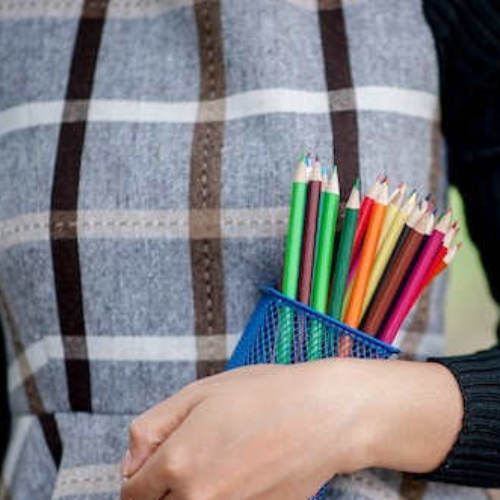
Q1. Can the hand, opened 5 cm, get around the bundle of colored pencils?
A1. no

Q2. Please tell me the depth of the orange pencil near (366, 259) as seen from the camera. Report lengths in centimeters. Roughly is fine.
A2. 79

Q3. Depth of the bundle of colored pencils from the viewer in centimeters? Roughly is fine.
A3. 79

